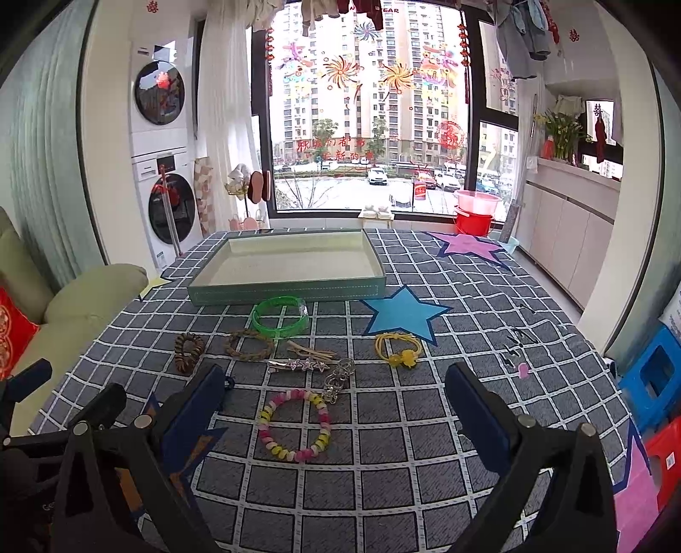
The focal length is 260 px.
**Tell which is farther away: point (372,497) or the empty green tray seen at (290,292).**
empty green tray seen at (290,292)

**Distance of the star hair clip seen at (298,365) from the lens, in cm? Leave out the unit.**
25.6

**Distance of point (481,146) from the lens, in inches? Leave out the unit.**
67.0

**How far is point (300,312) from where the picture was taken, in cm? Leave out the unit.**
32.2

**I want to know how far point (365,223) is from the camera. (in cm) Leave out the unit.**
204.7

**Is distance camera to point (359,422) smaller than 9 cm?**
no

